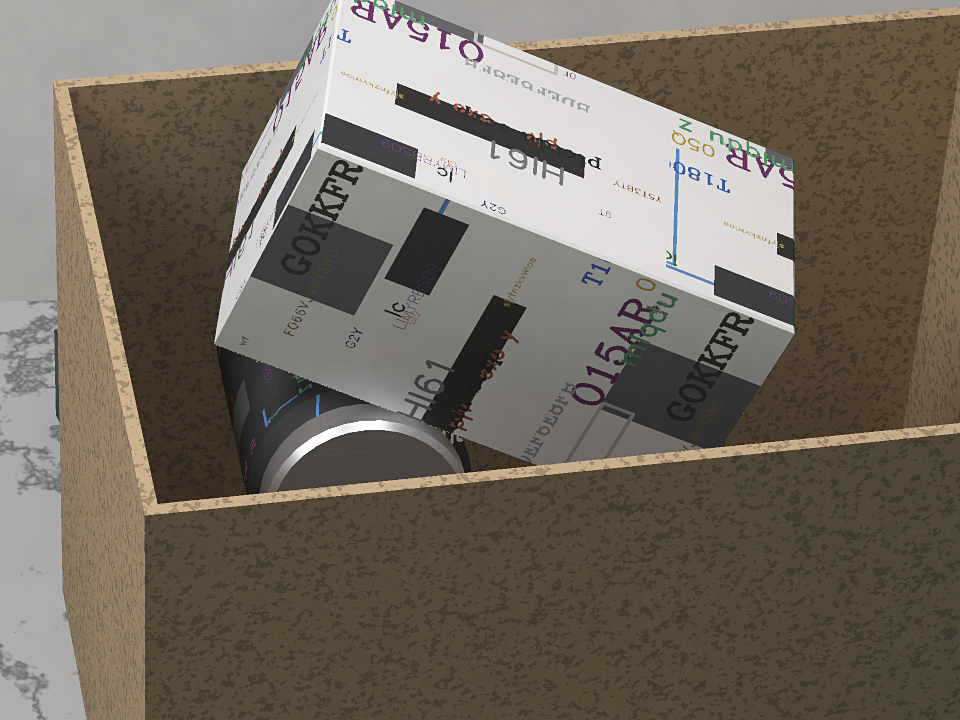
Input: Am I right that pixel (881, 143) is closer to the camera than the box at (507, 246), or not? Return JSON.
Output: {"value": false}
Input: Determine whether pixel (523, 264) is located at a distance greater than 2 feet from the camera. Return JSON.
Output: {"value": true}
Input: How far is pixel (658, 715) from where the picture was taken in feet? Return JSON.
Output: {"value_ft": 4.1}
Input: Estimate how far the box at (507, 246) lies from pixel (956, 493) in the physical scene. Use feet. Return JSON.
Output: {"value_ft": 0.5}
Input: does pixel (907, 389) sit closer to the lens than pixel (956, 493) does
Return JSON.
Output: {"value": false}
